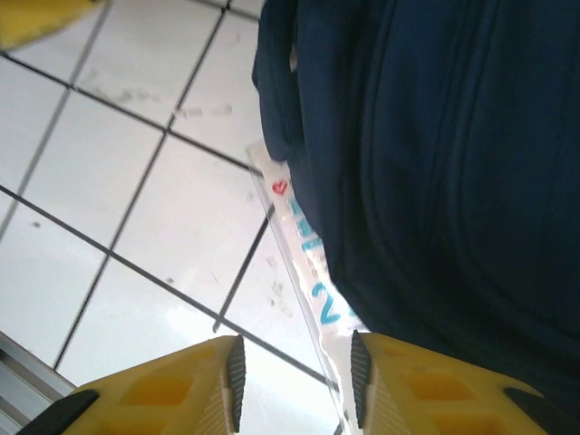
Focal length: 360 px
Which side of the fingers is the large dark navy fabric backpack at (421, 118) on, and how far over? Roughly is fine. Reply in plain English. Close to 2 inches to the right.
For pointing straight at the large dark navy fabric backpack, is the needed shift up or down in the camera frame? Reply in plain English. That's a move up.
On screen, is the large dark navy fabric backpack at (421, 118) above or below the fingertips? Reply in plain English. In the picture, the large dark navy fabric backpack at (421, 118) is above the fingertips.
